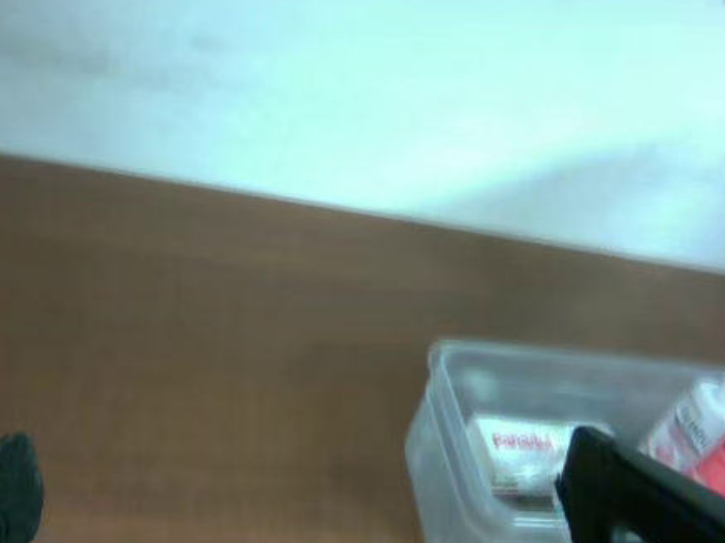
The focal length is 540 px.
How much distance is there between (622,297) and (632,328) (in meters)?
0.065

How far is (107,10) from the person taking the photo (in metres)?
0.528

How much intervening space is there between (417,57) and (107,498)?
0.518 m

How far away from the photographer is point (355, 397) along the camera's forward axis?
0.455 meters

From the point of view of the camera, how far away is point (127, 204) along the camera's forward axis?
583 millimetres

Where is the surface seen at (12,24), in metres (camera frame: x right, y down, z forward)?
(-0.363, -0.257, 0.521)

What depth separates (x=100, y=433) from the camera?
1.187 ft

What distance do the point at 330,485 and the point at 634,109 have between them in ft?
1.860

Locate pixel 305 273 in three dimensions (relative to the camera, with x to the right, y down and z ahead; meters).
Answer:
(-0.061, 0.003, 0.569)

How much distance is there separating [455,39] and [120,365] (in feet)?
1.558

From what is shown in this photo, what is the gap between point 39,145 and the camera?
60.0cm

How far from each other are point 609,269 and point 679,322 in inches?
4.18

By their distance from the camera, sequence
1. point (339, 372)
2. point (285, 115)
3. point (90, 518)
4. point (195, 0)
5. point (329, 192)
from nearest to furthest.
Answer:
point (90, 518), point (339, 372), point (195, 0), point (285, 115), point (329, 192)

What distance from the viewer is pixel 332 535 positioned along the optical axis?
355 millimetres

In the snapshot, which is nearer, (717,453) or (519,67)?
(717,453)

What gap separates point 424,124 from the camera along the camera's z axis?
2.132ft

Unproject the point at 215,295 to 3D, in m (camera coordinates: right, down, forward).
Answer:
(-0.141, 0.023, 0.506)

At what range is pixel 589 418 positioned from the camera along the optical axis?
46.6 cm

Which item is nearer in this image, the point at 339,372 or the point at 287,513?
the point at 287,513

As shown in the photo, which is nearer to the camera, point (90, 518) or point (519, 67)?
point (90, 518)

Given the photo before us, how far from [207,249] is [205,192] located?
0.116m

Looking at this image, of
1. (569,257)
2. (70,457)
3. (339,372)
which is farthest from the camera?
(569,257)

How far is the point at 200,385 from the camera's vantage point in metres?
0.419
